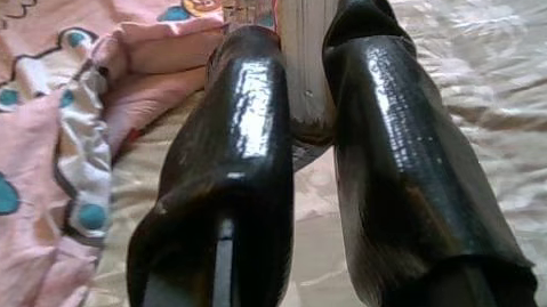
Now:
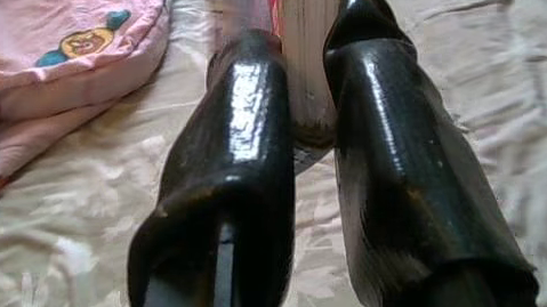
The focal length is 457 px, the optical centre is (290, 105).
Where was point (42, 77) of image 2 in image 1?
[175, 31]
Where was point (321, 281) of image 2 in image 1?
hidden
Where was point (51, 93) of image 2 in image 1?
[182, 48]
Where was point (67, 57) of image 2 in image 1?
[190, 13]
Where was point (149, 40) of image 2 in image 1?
hidden
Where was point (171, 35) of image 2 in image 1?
out of view
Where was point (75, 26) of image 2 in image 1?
out of view
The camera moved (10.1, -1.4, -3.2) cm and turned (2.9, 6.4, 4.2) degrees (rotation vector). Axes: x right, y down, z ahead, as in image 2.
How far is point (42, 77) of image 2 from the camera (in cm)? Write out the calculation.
Match in image 1: (175, 31)
Lens distortion: small
With the camera's turn undone = (175, 31) rotated by (-2.9, -6.4, -4.2) degrees = (115, 63)
Disparity in x = 115 - 42 = 73 px
Pixels from centre = 115 - 290 = -175 px
Depth = (focal length * move right - pixels from centre * move ahead) / disparity = (457 * 10.1 - (-175) * (-3.2)) / 73 = (4615.7 - 560) / 73 = 4055.7 / 73 = 55.6 cm
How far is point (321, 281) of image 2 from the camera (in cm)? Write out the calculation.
Match in image 1: hidden, so can't triangulate
Depth by eye ≈ 42.2 cm
